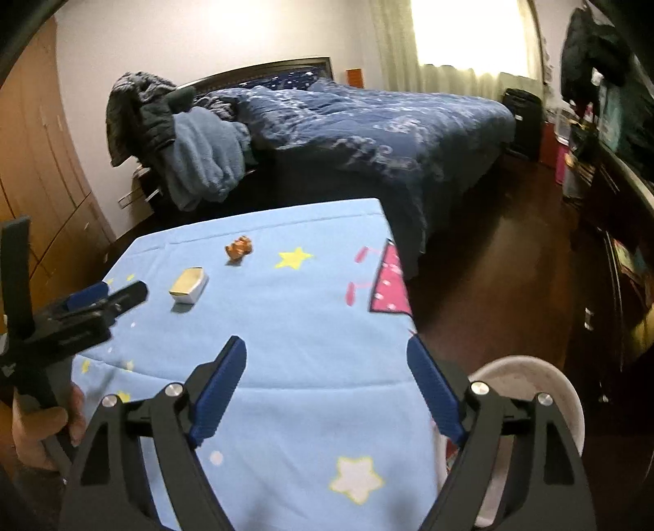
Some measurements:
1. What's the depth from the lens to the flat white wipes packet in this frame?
I can't answer that: there isn't a flat white wipes packet in the photo.
